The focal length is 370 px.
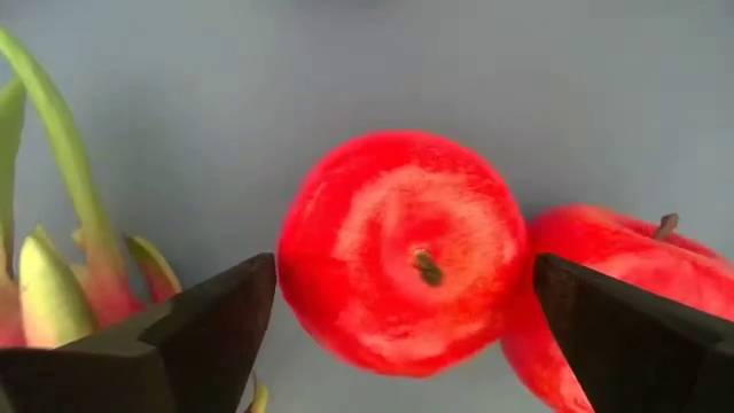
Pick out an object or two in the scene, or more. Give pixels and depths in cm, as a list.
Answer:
- red apple (401, 252): 9.0 cm

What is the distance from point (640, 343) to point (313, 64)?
132mm

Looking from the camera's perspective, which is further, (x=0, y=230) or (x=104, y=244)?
(x=0, y=230)

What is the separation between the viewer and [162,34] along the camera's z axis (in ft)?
0.45

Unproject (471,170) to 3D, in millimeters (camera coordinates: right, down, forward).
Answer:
(26, -10, 96)

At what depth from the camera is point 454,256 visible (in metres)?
0.09

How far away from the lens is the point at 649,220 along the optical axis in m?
0.17

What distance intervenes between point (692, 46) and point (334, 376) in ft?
0.70

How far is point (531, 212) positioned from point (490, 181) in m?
0.08

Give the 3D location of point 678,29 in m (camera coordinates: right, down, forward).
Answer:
(0.128, -0.075, 0.153)

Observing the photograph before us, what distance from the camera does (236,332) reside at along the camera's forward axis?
0.08 meters

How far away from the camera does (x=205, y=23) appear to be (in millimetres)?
137

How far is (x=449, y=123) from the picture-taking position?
0.15m

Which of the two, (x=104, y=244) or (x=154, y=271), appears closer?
(x=104, y=244)

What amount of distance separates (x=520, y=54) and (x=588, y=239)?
81mm

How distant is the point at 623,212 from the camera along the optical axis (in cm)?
16.9

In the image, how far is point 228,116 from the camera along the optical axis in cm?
14.5

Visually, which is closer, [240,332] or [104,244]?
[240,332]
